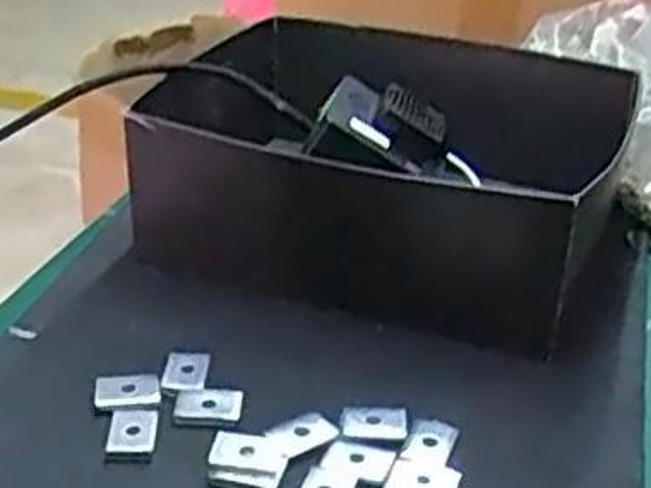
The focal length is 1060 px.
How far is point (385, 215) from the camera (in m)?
0.57
